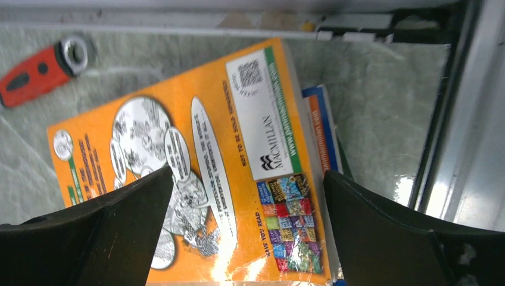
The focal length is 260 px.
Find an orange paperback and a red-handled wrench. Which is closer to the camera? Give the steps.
Orange paperback: at (196, 148), depth ≈ 15.4 cm
Red-handled wrench: at (36, 71), depth ≈ 24.6 cm
Depths: 15.4 < 24.6
Answer: orange paperback
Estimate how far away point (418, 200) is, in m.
0.186
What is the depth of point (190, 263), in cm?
16.5
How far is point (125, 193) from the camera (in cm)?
10.2
